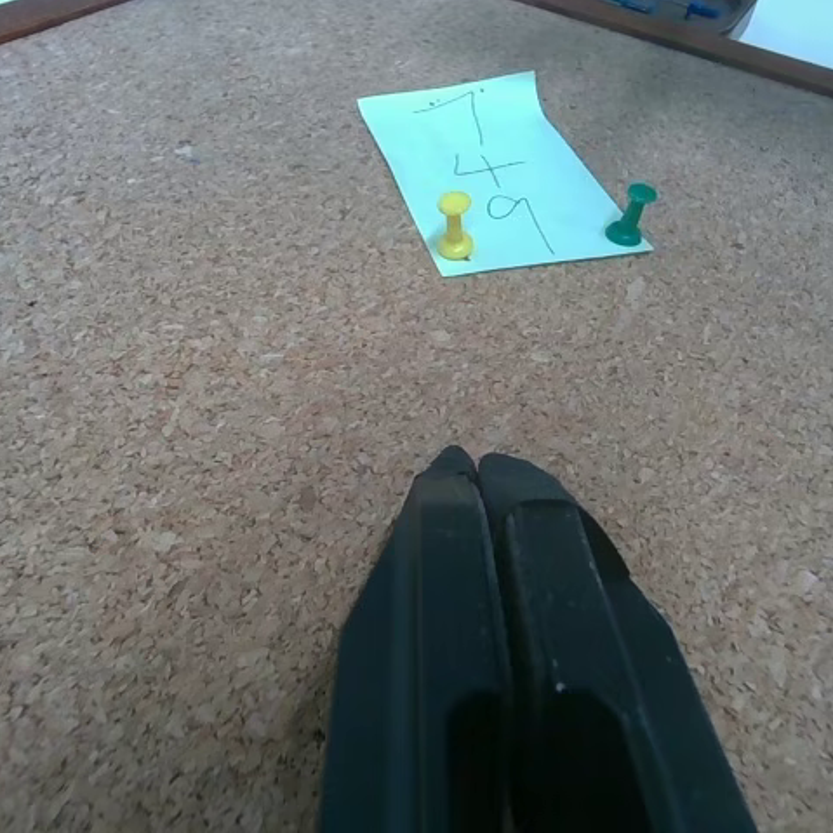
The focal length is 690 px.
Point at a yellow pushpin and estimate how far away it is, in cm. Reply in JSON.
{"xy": [456, 225], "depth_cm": 14.2}
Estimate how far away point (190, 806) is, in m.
0.077
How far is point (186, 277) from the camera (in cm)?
13.5
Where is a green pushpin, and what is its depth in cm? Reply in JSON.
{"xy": [628, 216], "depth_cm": 15.4}
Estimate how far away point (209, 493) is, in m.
0.104
